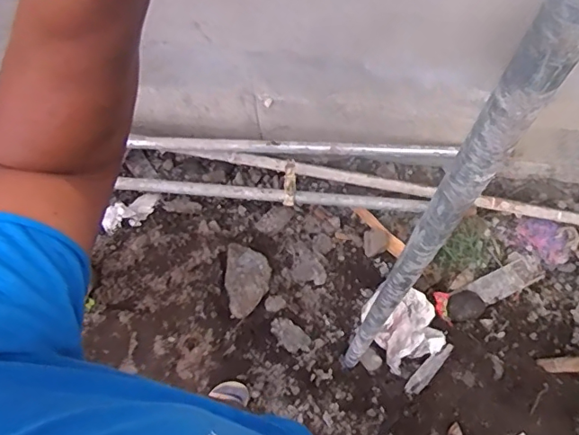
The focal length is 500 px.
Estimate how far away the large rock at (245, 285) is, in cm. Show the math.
Edge pixels: (248, 247), (240, 319)
Real span ≈ 24.9 cm
Span in pixels = √((248 − 240)² + (319 − 247)²) = 72 px
Depth = focal length × real span ÷ span in pixels = 500 × 24.9 ÷ 72 = 172.9 cm
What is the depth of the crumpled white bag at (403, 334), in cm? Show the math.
Edge pixels: (381, 284), (422, 356)
Real span ≈ 28.0 cm
Span in pixels = √((422 − 381)² + (356 − 284)²) = 83 px
Depth = focal length × real span ÷ span in pixels = 500 × 28.0 ÷ 83 = 168.7 cm
